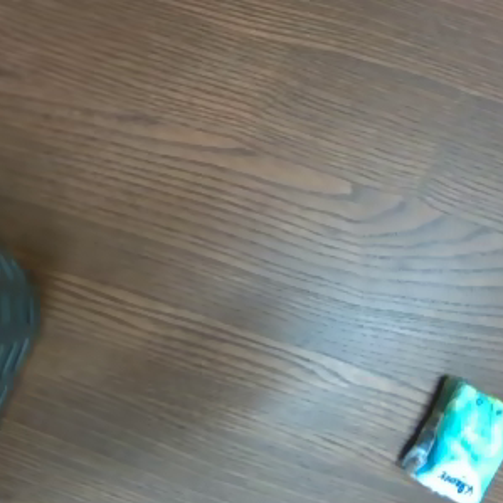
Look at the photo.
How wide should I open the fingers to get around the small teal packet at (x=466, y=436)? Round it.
Approximately 5 centimeters.

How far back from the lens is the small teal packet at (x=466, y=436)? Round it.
Maybe 35 centimeters.

